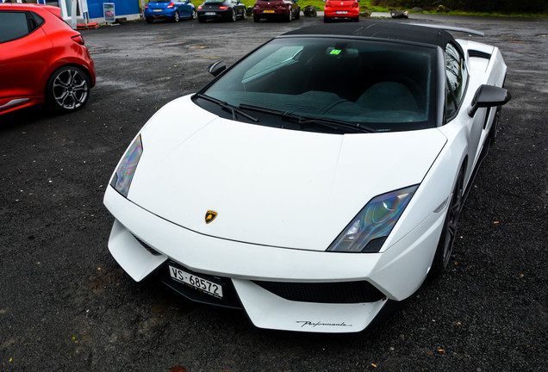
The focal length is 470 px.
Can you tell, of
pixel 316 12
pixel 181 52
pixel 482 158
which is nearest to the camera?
pixel 482 158

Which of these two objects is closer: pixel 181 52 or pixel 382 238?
pixel 382 238

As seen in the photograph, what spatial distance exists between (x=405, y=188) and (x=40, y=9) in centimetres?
599

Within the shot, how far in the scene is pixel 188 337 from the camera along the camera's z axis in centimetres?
236

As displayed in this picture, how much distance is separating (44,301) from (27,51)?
4.30 metres

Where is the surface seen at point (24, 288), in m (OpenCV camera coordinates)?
(-1.46, 0.60, 2.76)

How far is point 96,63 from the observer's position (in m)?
10.4

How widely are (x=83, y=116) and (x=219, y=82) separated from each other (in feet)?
11.5

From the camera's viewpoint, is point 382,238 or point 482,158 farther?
point 482,158

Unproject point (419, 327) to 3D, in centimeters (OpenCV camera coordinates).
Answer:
(74, 72, 241)

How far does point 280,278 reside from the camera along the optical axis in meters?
2.06

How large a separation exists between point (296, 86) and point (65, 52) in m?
4.32

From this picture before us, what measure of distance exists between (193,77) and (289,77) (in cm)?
563

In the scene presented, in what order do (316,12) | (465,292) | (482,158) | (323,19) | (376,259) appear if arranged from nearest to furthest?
(376,259) → (465,292) → (482,158) → (323,19) → (316,12)

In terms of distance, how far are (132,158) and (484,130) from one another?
113 inches

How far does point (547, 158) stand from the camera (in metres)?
4.74

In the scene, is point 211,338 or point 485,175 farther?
point 485,175

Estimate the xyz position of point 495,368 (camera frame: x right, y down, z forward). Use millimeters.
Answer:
(1002, 830, 2139)

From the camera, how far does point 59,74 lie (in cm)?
625

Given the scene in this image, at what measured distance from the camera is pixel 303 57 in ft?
11.5

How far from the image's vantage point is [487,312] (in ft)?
8.25

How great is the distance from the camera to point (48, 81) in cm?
613

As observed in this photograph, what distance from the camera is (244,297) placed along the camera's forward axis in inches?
84.4
